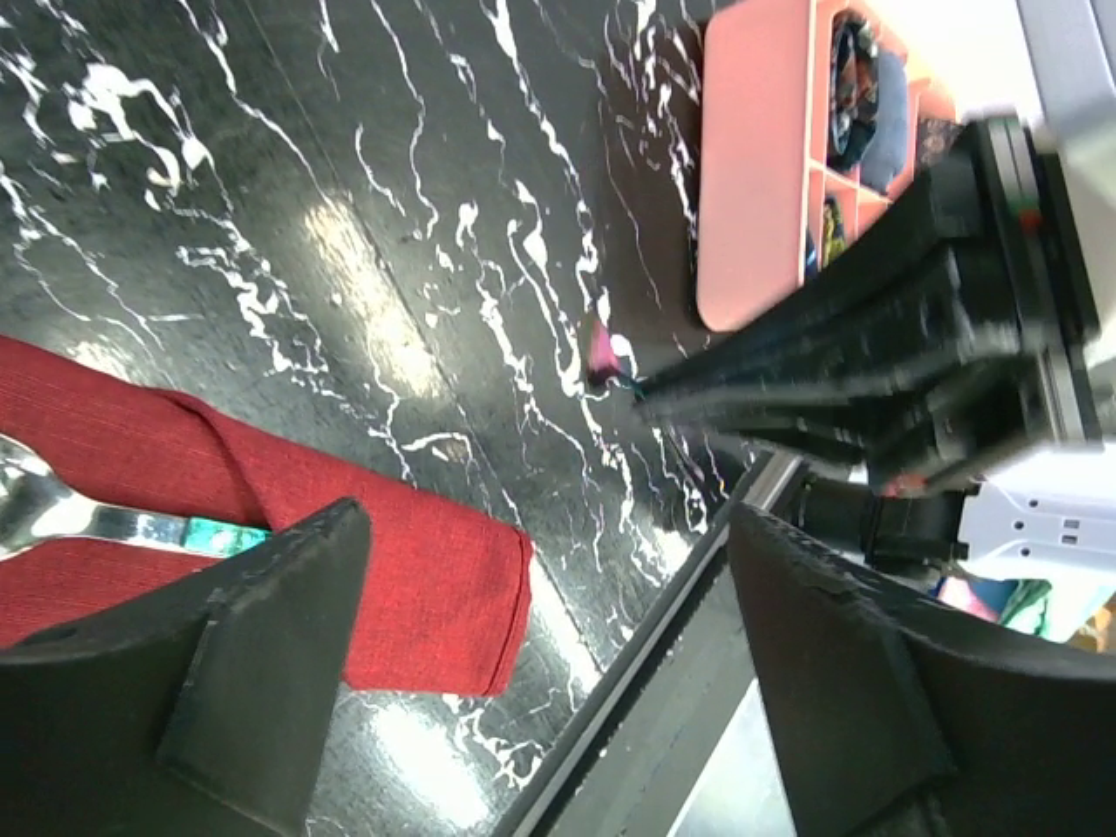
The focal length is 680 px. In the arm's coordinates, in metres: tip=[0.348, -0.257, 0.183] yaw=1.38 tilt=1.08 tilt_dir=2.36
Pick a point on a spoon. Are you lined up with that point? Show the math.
Spoon: pixel (44, 510)
Where the gripper would land if lowered vertically: (271, 461)
Gap right in the image ≈ -0.067 m
Gap up in the image ≈ -0.011 m
Image right, in the arm's axes = (cos(yaw), sin(yaw)) = (cos(1.38), sin(1.38)) = (0.190, 0.982)
Image up, in the arm's axes = (-sin(yaw), cos(yaw)) = (-0.982, 0.190)
Move = gap right × image right + gap up × image up = -0.067 × (0.190, 0.982) + (-0.011) × (-0.982, 0.190) = (-0.002, -0.068) m
Target = tip + move = (0.348, -0.257) + (-0.002, -0.068) = (0.346, -0.325) m
Distance to move = √((-0.002)² + (-0.068)²) = 0.068 m
Lined up (within 0.02 m)? 0.068 ≥ 0.02, so no
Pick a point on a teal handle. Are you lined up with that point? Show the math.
Teal handle: pixel (218, 539)
Where the gripper would land if lowered vertically: (271, 461)
Gap right in the image ≈ -0.017 m
Gap up in the image ≈ -0.027 m
Image right, in the arm's axes = (cos(yaw), sin(yaw)) = (cos(1.38), sin(1.38)) = (0.190, 0.982)
Image up, in the arm's axes = (-sin(yaw), cos(yaw)) = (-0.982, 0.190)
Move = gap right × image right + gap up × image up = -0.017 × (0.190, 0.982) + (-0.027) × (-0.982, 0.190) = (0.023, -0.022) m
Target = tip + move = (0.348, -0.257) + (0.023, -0.022) = (0.371, -0.279) m
Distance to move = √(0.023² + (-0.022)²) = 0.032 m
Lined up (within 0.02 m)? 0.032 ≥ 0.02, so no
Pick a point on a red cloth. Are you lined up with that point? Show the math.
Red cloth: pixel (447, 593)
Where the gripper would land if lowered vertically: (271, 461)
Gap right in the image ≈ 0.084 m
Gap up in the image ≈ -0.066 m
Image right, in the arm's axes = (cos(yaw), sin(yaw)) = (cos(1.38), sin(1.38)) = (0.190, 0.982)
Image up, in the arm's axes = (-sin(yaw), cos(yaw)) = (-0.982, 0.190)
Move = gap right × image right + gap up × image up = 0.084 × (0.190, 0.982) + (-0.066) × (-0.982, 0.190) = (0.081, 0.070) m
Target = tip + move = (0.348, -0.257) + (0.081, 0.070) = (0.429, -0.187) m
Distance to move = √(0.081² + 0.070²) = 0.107 m
Lined up (within 0.02 m)? 0.107 ≥ 0.02, so no
